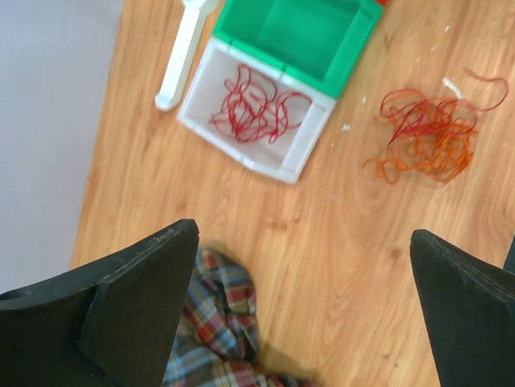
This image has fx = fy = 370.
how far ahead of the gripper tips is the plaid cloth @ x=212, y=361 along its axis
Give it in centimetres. 4.6 cm from the fingertips.
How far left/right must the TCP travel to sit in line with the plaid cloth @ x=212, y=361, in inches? Should be 4.6 in to the left.
